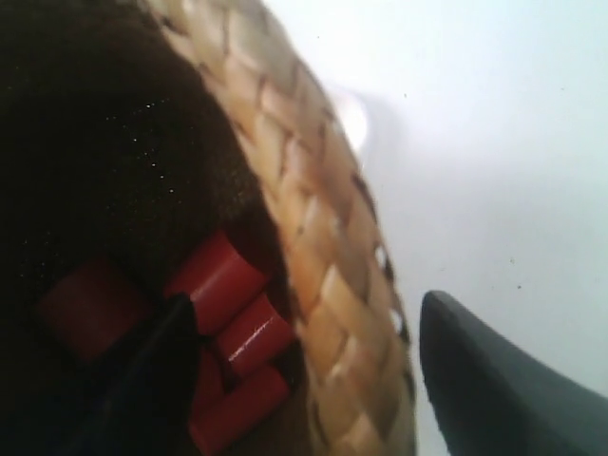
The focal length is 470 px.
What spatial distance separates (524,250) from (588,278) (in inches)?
1.90

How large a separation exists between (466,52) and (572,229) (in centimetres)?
14.4

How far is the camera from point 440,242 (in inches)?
12.98

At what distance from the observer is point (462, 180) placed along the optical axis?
0.331 metres

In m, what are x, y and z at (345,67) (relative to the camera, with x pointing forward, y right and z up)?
(0.333, 0.030, 0.099)

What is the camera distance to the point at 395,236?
329 millimetres

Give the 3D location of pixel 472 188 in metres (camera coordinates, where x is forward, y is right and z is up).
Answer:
(0.331, 0.120, 0.014)

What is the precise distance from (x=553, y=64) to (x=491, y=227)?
124mm

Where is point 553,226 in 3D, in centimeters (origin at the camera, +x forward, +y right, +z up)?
(33.1, 17.5, -1.3)

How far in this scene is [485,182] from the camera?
331mm

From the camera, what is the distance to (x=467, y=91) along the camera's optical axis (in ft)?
1.093

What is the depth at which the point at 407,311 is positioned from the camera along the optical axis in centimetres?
32.8

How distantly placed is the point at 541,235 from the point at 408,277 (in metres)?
0.098

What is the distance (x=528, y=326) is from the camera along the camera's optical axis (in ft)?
1.077

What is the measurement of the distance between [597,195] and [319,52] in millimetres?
219

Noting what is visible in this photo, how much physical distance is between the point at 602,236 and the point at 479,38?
0.537ft

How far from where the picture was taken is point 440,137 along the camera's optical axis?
0.332m

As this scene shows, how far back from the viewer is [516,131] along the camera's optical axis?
1.092ft
